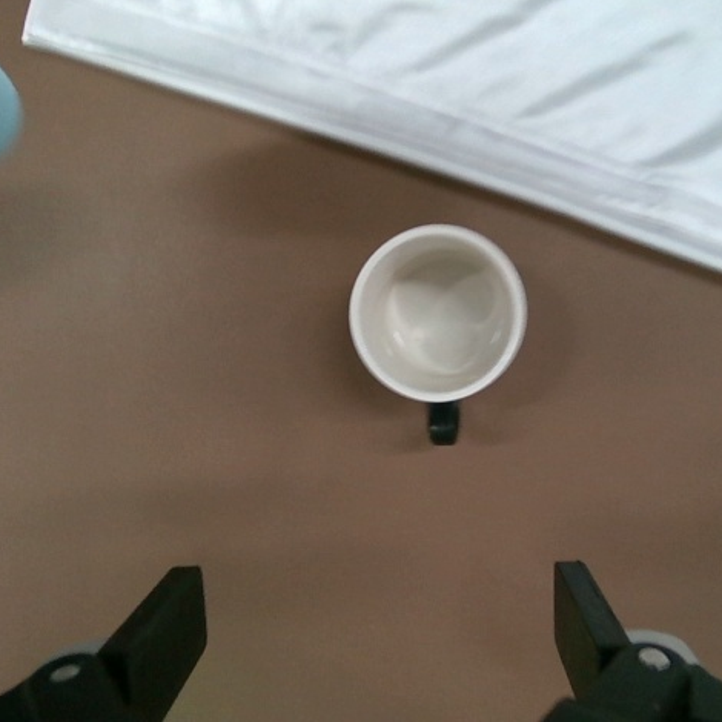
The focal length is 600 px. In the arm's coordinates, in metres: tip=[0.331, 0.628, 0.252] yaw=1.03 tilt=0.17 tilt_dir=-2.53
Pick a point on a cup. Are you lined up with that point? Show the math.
Cup: pixel (437, 300)
Spot straight below the gripper: (448, 440)
Error right in the picture ≈ -0.011 m
Error up in the picture ≈ 0.084 m
Picture right, in the arm's axes = (cos(yaw), sin(yaw)) = (cos(1.03), sin(1.03)) = (0.515, 0.857)
Picture up, in the arm's axes = (-sin(yaw), cos(yaw)) = (-0.857, 0.515)
Move = error right · picture right + error up · picture up = -0.011 · (0.515, 0.857) + 0.084 · (-0.857, 0.515) = (-0.078, 0.034) m
Target = tip + move = (0.331, 0.628) + (-0.078, 0.034) = (0.253, 0.662) m
Distance to move = √((-0.078)² + 0.034²) = 0.085 m
Lined up (within 0.02 m)? 0.085 ≥ 0.02, so no
